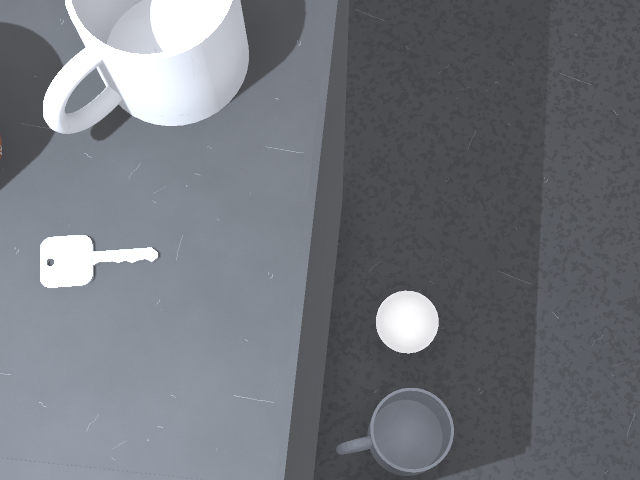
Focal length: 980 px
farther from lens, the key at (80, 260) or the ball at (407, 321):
the ball
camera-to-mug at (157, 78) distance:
452 millimeters
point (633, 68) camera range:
1192 millimeters
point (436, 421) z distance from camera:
1074 millimeters
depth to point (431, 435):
1070 millimeters
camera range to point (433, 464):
985 millimeters
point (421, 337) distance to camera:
1046 millimeters
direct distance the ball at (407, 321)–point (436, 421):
122 millimeters
